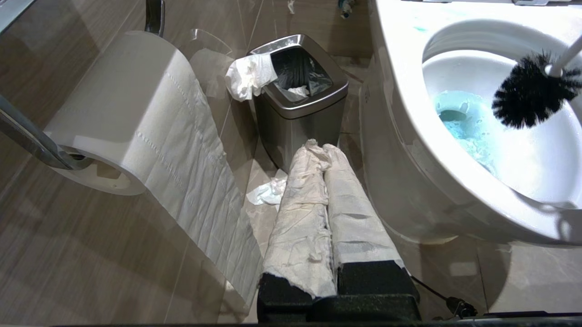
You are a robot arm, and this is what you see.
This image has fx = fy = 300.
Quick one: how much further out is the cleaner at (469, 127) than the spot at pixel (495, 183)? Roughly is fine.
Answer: Around 29 cm, I think.
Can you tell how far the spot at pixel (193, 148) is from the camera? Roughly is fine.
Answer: I'd estimate 26 cm.
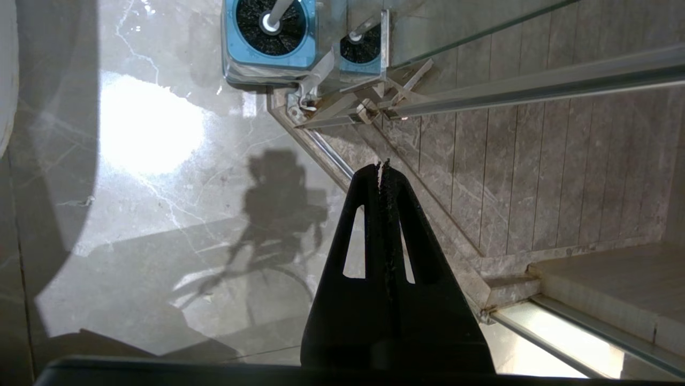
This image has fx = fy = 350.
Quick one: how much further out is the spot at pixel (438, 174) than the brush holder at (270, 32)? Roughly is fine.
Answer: Around 30 cm, I think.
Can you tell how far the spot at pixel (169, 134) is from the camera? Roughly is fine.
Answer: I'd estimate 52 cm.
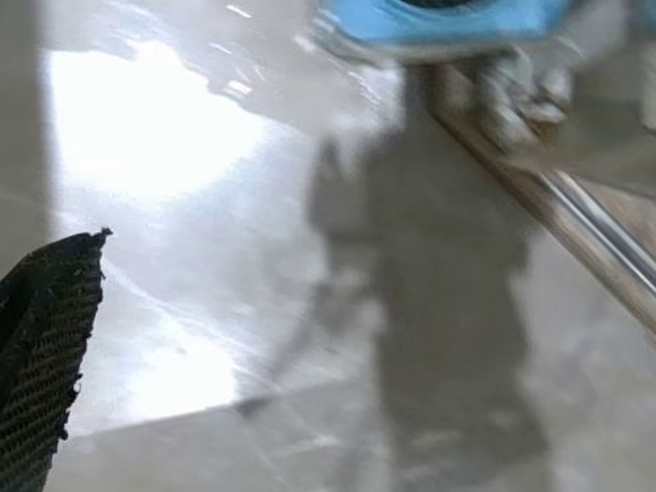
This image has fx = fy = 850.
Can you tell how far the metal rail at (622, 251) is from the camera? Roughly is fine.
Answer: I'd estimate 53 cm.
